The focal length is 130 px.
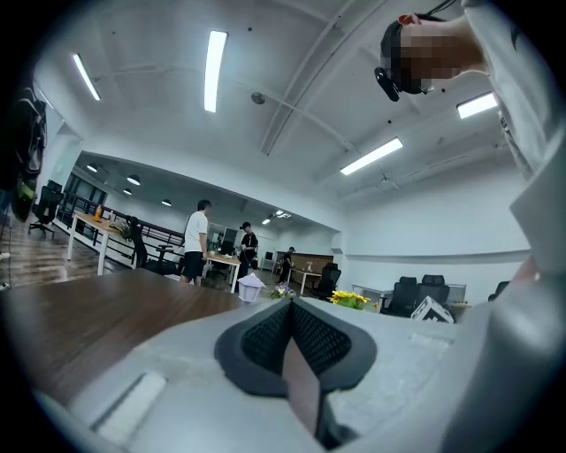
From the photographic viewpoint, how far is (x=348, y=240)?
3533 millimetres

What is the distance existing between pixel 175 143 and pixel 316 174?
355.3 centimetres

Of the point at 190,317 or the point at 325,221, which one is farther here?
the point at 325,221

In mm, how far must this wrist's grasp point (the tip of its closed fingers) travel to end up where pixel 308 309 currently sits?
25

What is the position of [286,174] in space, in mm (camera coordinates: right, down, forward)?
(-1, -1369, 3183)

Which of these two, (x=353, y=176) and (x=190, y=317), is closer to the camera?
(x=190, y=317)

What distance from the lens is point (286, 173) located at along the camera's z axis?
3184 millimetres

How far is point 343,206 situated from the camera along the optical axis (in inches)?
150.02

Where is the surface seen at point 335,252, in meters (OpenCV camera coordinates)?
(1.457, 0.684, 3.759)

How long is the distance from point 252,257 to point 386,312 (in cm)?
284.1

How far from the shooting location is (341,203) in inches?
149.56

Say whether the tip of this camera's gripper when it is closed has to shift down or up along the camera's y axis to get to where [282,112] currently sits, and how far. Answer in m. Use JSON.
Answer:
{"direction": "up", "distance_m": 2.153}

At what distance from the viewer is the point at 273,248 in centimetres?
553.1

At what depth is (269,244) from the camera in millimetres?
5481

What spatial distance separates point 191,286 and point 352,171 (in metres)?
2.763

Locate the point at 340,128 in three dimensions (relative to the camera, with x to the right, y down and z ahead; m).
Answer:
(0.965, -1.780, 1.923)

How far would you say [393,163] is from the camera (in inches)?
80.61

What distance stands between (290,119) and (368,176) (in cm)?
213.0

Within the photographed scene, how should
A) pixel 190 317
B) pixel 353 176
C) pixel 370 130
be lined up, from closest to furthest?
pixel 190 317 → pixel 370 130 → pixel 353 176

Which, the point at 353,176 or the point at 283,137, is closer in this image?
the point at 283,137

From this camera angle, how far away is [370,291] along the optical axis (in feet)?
8.395

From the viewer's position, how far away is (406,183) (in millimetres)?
2363

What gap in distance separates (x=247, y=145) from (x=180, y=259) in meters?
2.964

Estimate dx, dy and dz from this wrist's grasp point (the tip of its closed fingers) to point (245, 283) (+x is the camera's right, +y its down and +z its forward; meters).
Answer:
(-0.128, 0.106, 0.257)

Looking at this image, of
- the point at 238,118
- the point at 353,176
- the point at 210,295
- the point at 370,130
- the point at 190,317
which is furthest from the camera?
the point at 353,176

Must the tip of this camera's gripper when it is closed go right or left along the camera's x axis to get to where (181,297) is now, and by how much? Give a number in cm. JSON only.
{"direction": "left", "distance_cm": 44.2}

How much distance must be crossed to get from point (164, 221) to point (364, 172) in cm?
657.1
